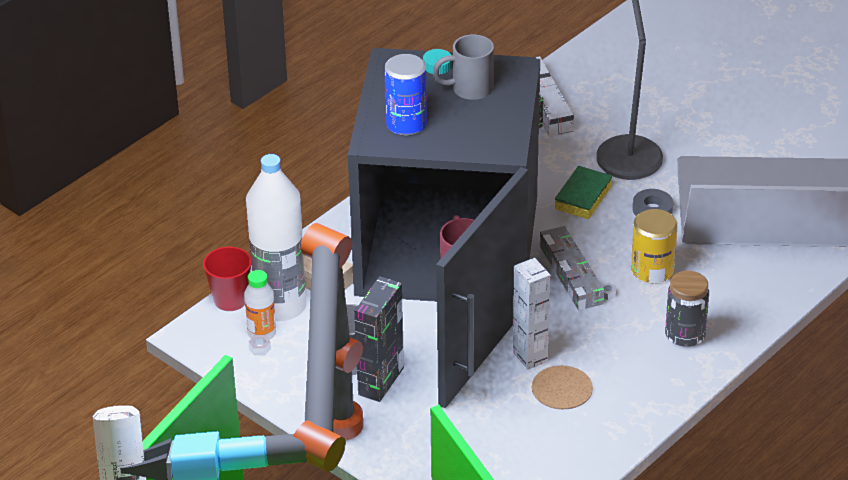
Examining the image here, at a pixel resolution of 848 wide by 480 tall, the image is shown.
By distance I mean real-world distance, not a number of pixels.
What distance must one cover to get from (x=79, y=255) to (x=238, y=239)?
1.126ft

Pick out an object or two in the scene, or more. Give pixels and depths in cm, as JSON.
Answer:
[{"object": "coaster", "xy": [562, 387], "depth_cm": 381.5}, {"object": "mug", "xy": [469, 67], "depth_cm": 385.9}]

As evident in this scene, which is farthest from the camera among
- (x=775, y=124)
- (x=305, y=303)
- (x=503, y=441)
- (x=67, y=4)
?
(x=67, y=4)

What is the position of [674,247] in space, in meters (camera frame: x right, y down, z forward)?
(0.423, 0.013, 3.976)

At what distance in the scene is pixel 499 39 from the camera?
18.546 ft

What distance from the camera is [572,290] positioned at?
156.05 inches

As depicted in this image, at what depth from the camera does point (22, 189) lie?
5139 mm

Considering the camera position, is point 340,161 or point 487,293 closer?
point 487,293

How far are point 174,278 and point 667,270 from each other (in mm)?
1390

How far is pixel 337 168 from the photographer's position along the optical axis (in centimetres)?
528.9

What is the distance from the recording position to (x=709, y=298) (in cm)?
397.9

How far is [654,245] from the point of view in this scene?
394.8cm

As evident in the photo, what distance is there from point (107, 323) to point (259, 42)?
836 millimetres

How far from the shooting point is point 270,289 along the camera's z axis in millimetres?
3868

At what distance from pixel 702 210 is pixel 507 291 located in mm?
373

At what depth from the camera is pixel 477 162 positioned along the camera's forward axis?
3776 mm

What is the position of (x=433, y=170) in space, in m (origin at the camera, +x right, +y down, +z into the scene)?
(0.017, -0.123, 4.171)

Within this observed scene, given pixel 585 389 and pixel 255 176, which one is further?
pixel 255 176
